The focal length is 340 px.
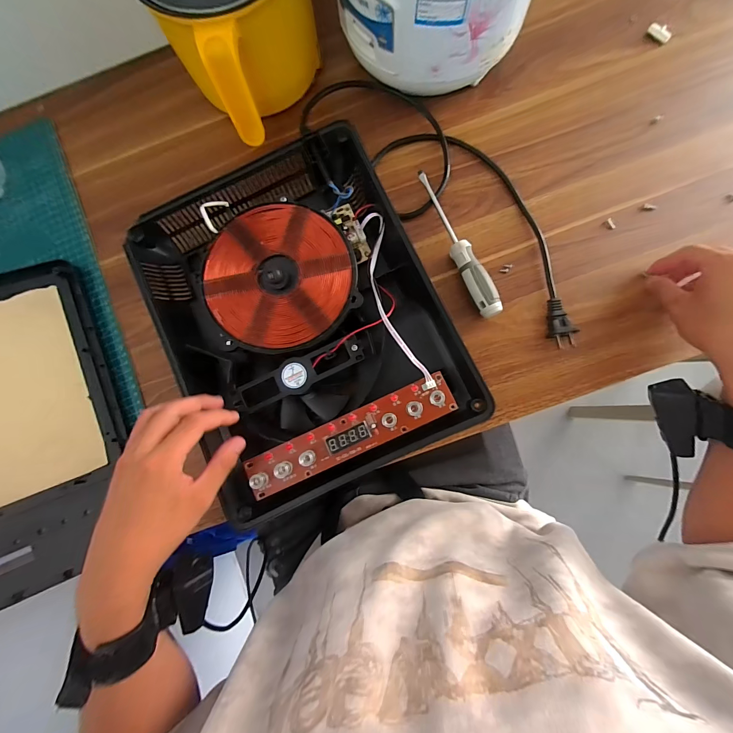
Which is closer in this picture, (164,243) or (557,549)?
(557,549)

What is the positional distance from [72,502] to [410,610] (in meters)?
0.368

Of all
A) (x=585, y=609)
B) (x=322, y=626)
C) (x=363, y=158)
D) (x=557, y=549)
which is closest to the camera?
(x=585, y=609)

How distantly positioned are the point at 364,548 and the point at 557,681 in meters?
0.188

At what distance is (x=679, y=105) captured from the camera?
38.8 cm

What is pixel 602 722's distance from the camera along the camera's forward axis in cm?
16.3

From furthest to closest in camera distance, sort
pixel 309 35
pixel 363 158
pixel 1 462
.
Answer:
1. pixel 1 462
2. pixel 309 35
3. pixel 363 158

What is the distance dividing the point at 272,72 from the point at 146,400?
1.291 ft

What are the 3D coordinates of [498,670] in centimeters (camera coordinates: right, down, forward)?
(7.7, 17.8, 19.6)

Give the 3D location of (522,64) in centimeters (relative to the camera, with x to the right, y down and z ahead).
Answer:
(18.8, -36.3, 40.5)

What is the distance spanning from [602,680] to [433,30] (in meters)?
0.510

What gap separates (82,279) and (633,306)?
0.628m

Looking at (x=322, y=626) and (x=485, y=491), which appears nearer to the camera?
(x=322, y=626)

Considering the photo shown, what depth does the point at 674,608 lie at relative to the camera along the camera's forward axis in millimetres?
269

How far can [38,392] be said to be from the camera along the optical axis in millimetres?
680

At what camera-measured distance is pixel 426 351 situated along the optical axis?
1.184ft

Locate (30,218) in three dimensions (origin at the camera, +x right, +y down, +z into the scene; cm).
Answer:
(-42.7, -18.8, 42.7)

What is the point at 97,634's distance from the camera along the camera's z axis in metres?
0.234

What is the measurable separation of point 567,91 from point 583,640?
1.765ft

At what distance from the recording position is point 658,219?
0.372m

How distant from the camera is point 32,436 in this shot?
65.0 cm

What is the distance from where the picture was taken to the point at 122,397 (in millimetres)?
389

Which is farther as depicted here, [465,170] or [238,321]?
[465,170]
